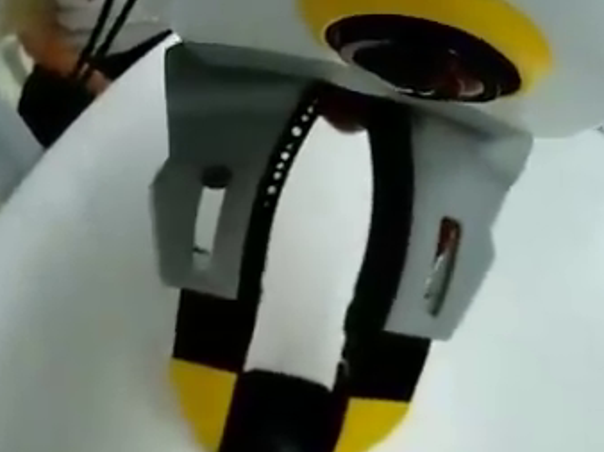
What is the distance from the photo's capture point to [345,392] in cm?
10.6

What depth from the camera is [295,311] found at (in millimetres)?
172

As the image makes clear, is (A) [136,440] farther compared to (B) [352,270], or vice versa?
(B) [352,270]

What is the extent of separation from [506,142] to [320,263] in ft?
0.407

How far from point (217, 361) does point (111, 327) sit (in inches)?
3.02

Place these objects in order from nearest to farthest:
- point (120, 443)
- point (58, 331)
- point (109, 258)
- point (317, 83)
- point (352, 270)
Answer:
point (317, 83) → point (120, 443) → point (58, 331) → point (109, 258) → point (352, 270)

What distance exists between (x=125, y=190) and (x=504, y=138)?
0.621ft

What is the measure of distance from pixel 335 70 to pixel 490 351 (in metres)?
0.176

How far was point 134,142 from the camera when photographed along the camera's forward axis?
0.753 ft

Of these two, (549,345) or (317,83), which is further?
(549,345)

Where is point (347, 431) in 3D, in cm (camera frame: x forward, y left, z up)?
(10.7, -1.6, -6.4)

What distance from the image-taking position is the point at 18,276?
154 mm

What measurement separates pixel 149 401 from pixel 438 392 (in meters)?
0.133

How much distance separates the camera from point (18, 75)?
826mm

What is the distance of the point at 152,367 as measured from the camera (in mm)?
141

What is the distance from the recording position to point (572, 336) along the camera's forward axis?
207 millimetres

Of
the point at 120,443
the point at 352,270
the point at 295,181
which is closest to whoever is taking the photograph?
the point at 120,443

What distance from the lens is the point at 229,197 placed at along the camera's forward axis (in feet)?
0.302

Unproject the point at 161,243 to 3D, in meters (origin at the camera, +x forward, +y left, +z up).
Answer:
(0.094, 0.036, -0.004)

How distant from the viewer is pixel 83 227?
18.0 cm

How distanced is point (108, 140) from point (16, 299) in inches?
4.90

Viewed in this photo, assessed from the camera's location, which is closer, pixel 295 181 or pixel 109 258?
pixel 109 258

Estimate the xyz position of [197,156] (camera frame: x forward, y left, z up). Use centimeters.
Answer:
(8.9, 2.4, 1.8)
